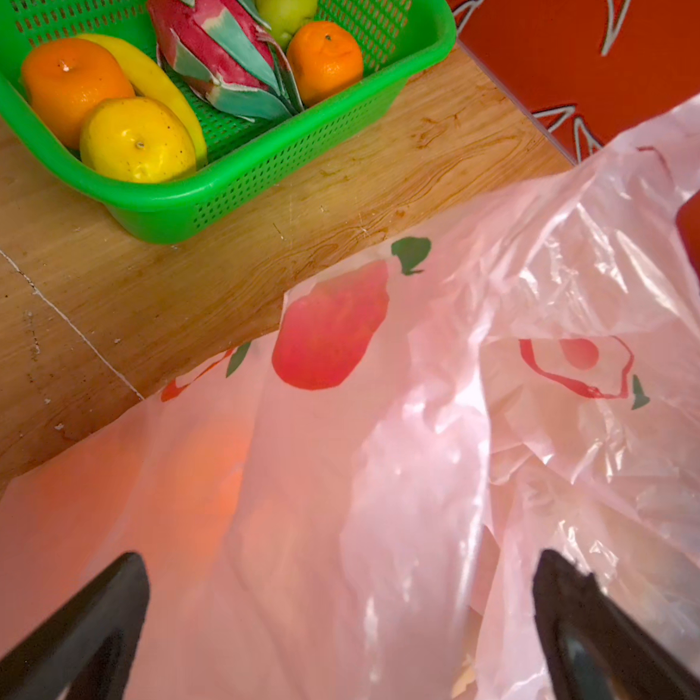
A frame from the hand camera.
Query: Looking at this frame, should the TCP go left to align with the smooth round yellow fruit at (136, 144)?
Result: yes
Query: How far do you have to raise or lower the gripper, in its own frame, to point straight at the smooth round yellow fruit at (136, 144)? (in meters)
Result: 0.080 up
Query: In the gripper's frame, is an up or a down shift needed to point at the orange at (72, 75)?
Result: up
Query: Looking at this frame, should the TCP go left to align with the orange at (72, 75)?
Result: yes
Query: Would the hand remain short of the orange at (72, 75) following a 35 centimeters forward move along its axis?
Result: no
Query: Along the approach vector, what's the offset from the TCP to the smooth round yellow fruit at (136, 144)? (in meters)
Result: 0.228
